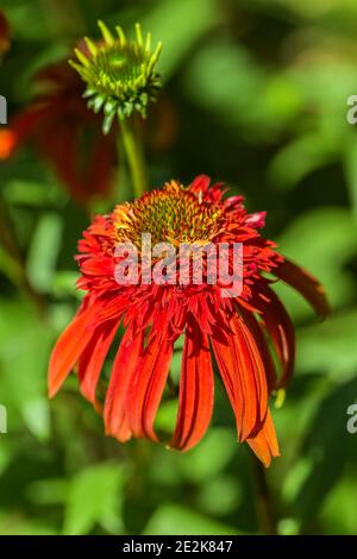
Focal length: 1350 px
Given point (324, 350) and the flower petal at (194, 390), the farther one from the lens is point (324, 350).
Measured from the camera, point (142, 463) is 46.0 cm away.
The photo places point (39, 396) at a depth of 43.3 cm.
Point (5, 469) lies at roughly 47.8 cm from the camera.
